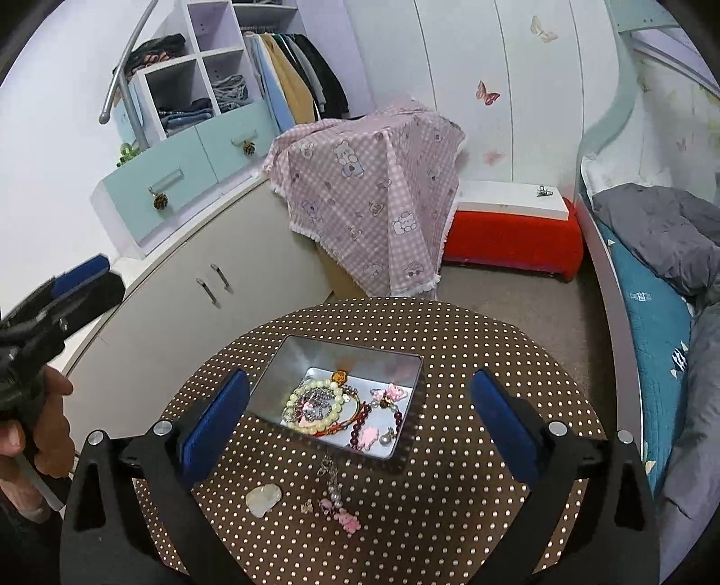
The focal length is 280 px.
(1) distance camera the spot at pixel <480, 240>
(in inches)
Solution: 48.2
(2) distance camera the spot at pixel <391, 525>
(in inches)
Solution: 6.8
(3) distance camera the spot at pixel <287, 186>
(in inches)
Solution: 37.6
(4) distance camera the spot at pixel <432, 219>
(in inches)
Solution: 41.9
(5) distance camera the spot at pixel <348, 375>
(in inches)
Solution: 11.8
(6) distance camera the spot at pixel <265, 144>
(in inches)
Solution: 38.0
